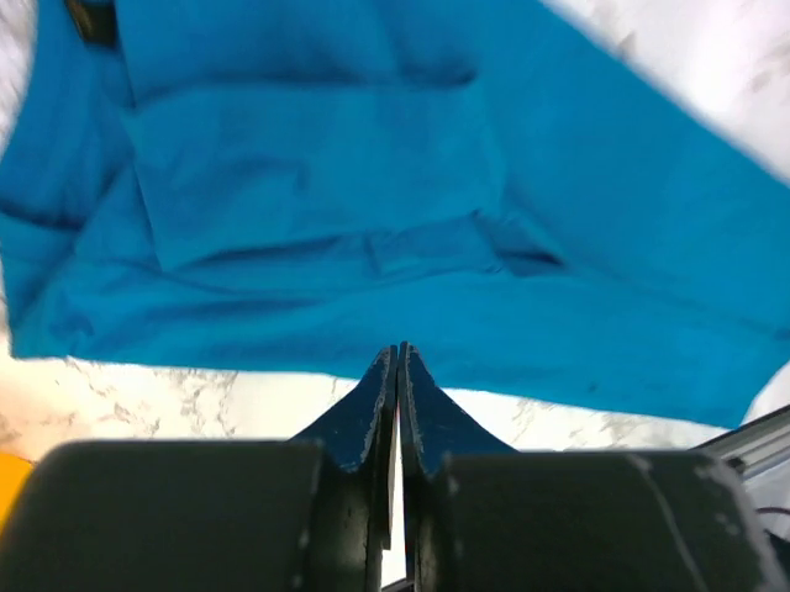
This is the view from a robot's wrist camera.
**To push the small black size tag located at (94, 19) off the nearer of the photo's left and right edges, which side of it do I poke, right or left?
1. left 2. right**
2

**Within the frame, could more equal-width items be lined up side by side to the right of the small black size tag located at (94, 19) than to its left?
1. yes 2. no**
1

